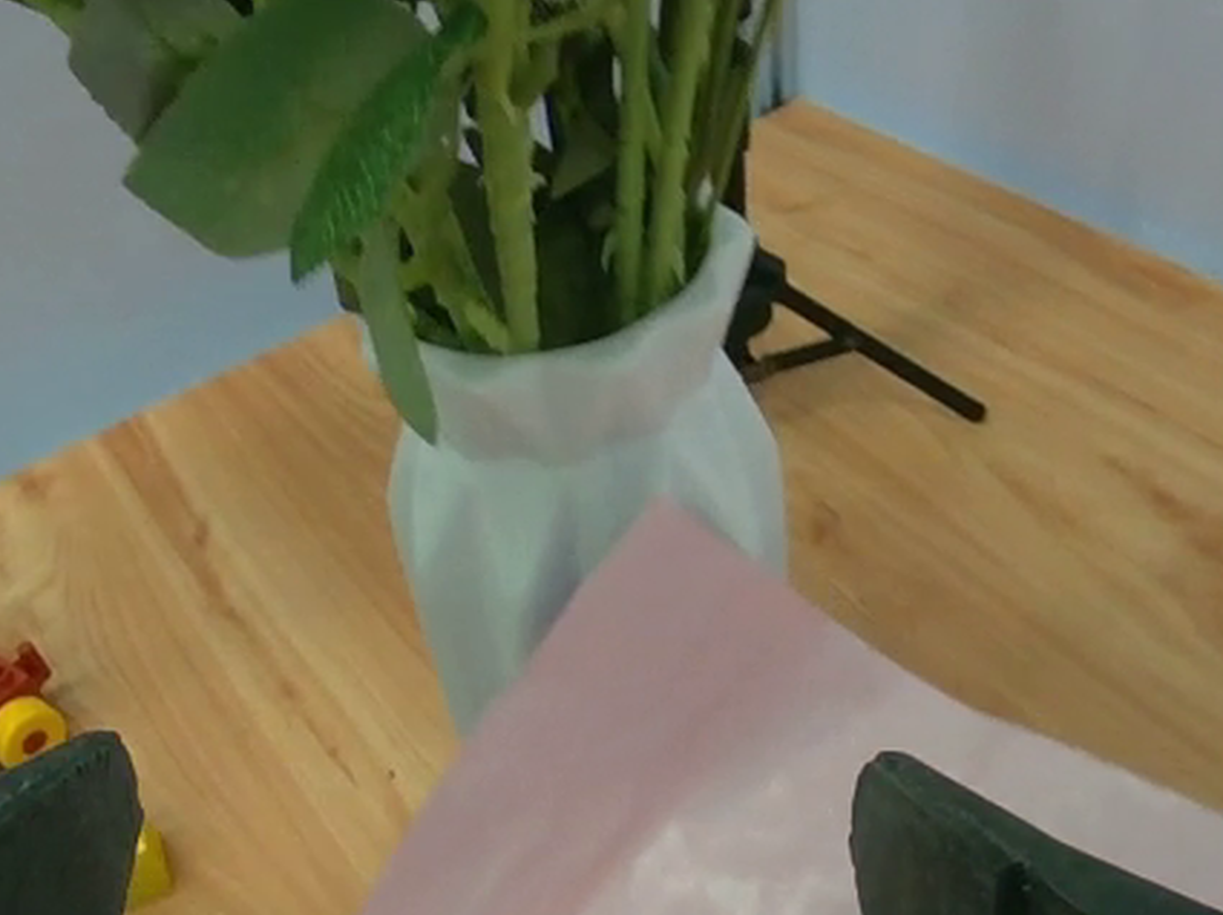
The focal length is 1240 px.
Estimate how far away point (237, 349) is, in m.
0.695
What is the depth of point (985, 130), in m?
0.654
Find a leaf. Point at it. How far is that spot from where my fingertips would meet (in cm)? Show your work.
Where the fingertips would meet: at (490, 766), depth ≈ 14.9 cm
Leaf: at (234, 148), depth ≈ 12.4 cm
Forward = object depth - fingertip depth = 12.4 - 14.9 = -2.5 cm
Right of the fingertips ≈ -2.5 cm
Down from the fingertips ≈ -6.5 cm
Total distance = √(forward² + right² + down²) = √((-2.5)² + (-2.5)² + (-6.5)²) = 7.4 cm
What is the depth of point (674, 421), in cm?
21.7
